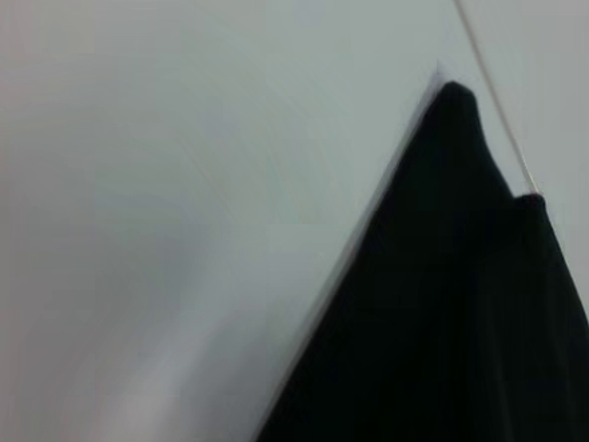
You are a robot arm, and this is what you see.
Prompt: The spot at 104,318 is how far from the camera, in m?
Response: Maybe 0.164 m.

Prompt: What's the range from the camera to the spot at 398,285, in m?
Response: Depth: 0.249 m.

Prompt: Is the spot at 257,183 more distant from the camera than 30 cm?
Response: no

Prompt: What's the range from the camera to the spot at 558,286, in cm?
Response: The camera is 31.0 cm from the spot at 558,286.

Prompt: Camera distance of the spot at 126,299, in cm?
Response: The spot at 126,299 sits about 16.9 cm away.

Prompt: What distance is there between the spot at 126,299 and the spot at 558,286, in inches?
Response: I'd say 7.6 in.

